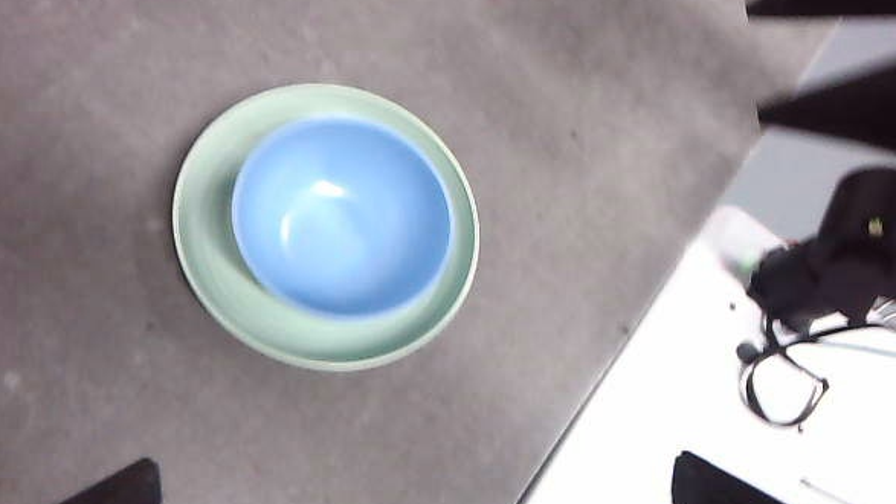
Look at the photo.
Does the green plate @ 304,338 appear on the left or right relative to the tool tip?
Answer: Confirmed: left.
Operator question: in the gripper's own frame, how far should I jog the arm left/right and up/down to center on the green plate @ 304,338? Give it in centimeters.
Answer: Move the gripper 7.6cm to the left and 10.6cm down.
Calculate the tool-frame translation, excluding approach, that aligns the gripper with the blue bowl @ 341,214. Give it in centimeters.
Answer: The sideways and vertical offset from the gripper's axis to the blue bowl @ 341,214 is 5.6cm to the left and 3.8cm down.
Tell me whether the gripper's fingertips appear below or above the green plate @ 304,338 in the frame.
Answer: The gripper's fingertips appear below the green plate @ 304,338 in the frame.
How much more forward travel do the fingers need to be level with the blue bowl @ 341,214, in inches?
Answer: Roughly 14.8in ahead of the tips.
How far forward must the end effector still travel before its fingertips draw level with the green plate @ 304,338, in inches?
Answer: About 12.2in along the axis.
